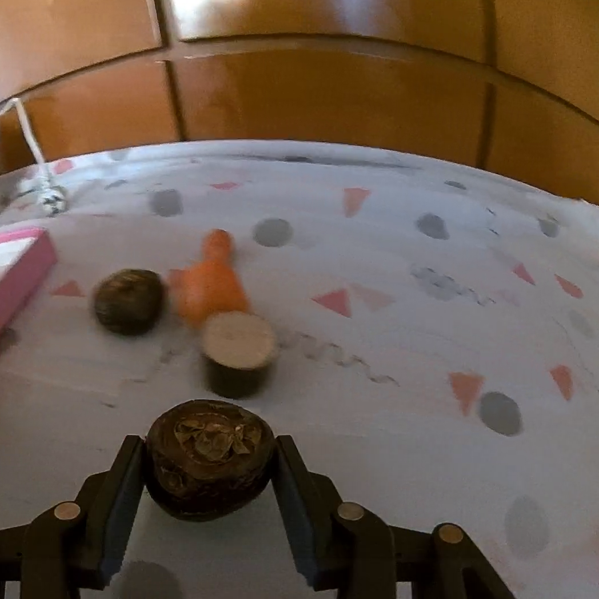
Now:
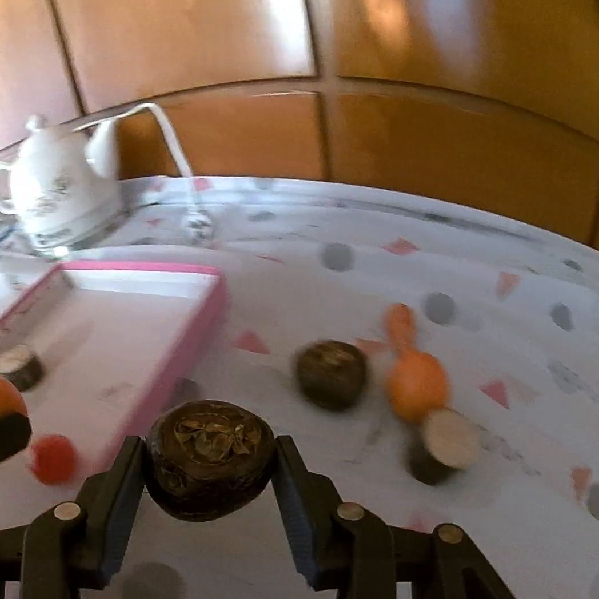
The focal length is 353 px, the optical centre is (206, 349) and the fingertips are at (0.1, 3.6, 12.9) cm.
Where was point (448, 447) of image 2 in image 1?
[233, 349]
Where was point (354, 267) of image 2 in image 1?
[183, 209]
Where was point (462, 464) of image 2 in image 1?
[255, 367]
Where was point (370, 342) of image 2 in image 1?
[183, 271]
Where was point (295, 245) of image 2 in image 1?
[130, 200]
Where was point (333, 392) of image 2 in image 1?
[125, 316]
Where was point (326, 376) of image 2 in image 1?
[114, 300]
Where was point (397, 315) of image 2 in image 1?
[210, 240]
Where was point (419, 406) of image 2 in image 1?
[201, 312]
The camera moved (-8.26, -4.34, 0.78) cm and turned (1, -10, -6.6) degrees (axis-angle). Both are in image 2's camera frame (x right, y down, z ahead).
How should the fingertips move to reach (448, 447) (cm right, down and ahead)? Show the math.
In image 1: (233, 349)
Lens distortion: too large to triangulate
Estimated depth ≈ 14.0 cm
Right of the camera ≈ 12.0 cm
Down from the camera ≈ 4.9 cm
From the fingertips = (right, down, depth) - fingertips = (12.0, 4.9, 14.0) - (0.1, 3.6, 12.9) = (11.9, 1.3, 1.1) cm
Between the fingers? no
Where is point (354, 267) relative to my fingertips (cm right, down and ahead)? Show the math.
In image 1: (183, 209)
Lens distortion: too large to triangulate
Estimated depth ≈ 27.8 cm
Right of the camera ≈ 12.7 cm
Down from the camera ≈ -7.0 cm
From the fingertips = (right, down, depth) - fingertips = (12.7, -7.0, 27.8) - (0.1, 3.6, 12.9) = (12.6, -10.6, 14.9) cm
Between the fingers? no
